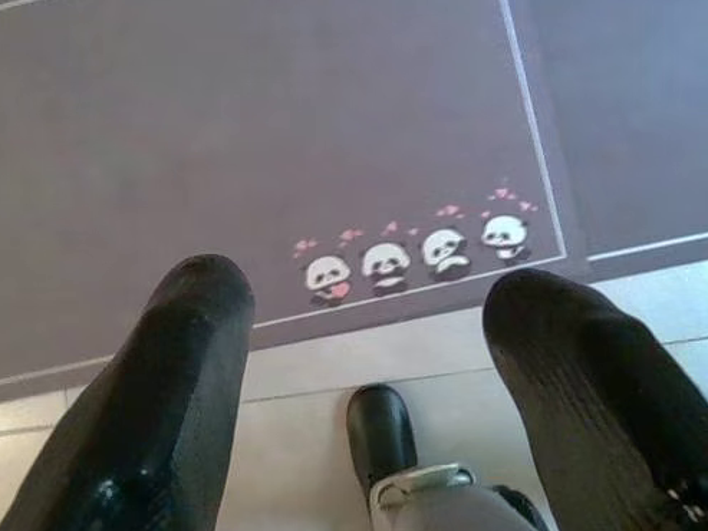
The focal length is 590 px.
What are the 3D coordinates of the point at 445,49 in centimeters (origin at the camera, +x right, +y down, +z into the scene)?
(9.9, -23.3, 63.0)

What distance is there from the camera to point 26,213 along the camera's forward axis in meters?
0.645

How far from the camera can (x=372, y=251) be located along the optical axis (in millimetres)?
633

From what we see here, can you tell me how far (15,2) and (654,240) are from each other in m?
0.752

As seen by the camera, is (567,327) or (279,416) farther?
(279,416)

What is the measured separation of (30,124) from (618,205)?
652mm

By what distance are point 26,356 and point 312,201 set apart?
0.369 metres

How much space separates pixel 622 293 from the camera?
0.636 m

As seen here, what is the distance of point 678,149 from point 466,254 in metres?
0.253

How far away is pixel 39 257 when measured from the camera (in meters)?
0.646

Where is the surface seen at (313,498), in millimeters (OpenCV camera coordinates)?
(-44, 256, 645)

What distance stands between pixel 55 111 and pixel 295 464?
0.475 m

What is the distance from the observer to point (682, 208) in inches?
24.91

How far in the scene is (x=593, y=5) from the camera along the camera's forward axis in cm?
63.0

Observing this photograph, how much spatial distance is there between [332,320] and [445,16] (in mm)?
351

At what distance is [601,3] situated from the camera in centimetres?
63.0

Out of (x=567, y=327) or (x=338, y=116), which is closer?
(x=567, y=327)

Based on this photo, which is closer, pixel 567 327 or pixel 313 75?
pixel 567 327

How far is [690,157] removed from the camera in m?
0.632

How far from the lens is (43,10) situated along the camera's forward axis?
63.9cm

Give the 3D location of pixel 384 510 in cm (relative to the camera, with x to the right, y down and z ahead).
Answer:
(2.0, 16.7, 40.2)
